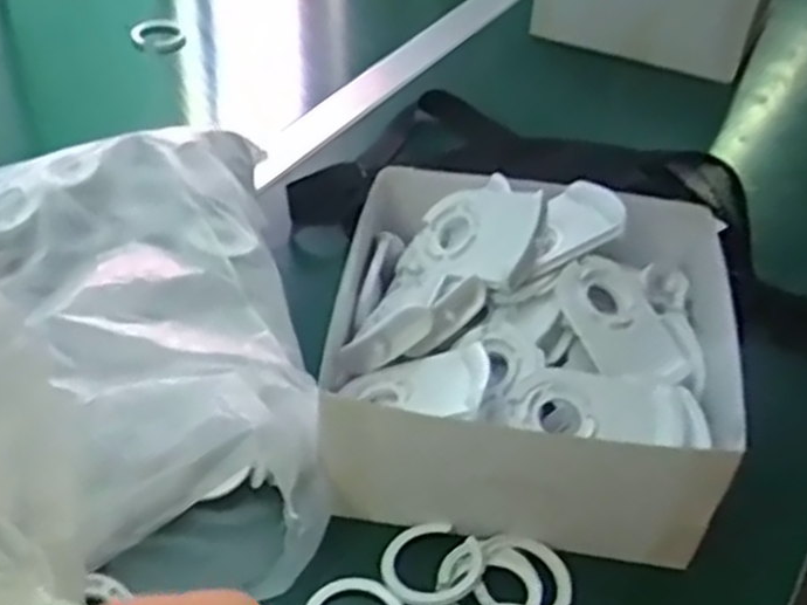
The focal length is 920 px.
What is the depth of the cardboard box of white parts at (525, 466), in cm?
51.8
